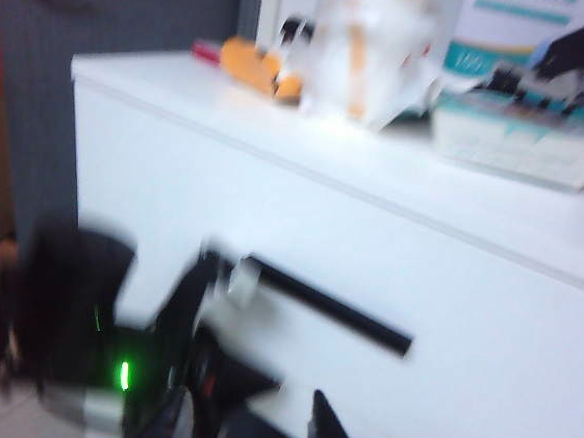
Query: Not the pixel distance, the real one: how far is the surface at [491, 351] from the surface at [366, 278]? A rough figure will do.
Result: I'd say 0.10 meters.
Query: What's the camera's distance to the surface at [90, 390]? A rough figure will do.
Result: About 0.31 meters.
Query: Who's farther from the camera here, the surface at [257, 219] or the surface at [272, 13]?
Result: It's the surface at [272, 13].
Query: Which is closer to the camera if you compare the surface at [164, 239] and the surface at [491, 351]?
Result: Pretty sure it's the surface at [491, 351].
Query: Between the surface at [407, 40] and the surface at [257, 219], how far is it? A rough figure will do.
Result: About 0.18 meters apart.
Query: Can you measure the surface at [272, 13] to the surface at [90, 390]? A rough figure will do.
Result: It's about 0.92 meters.
